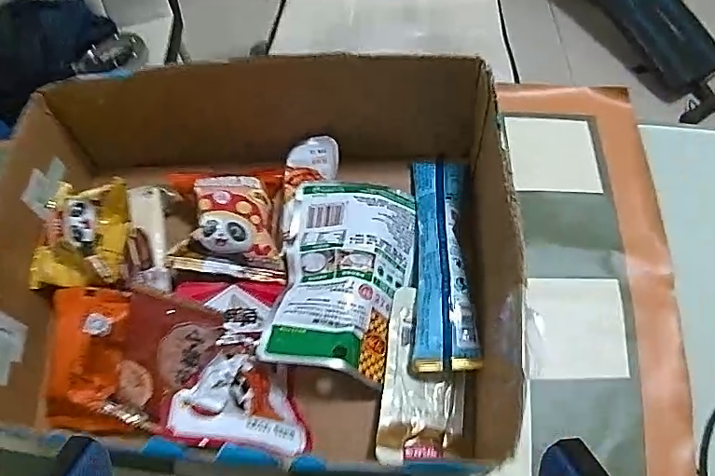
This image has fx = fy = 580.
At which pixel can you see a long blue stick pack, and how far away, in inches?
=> (443,266), 14 inches
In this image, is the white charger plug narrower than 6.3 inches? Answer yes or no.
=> This image doesn't seem to have a white charger plug in it.
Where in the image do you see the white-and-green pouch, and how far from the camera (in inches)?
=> (342,271), 14 inches
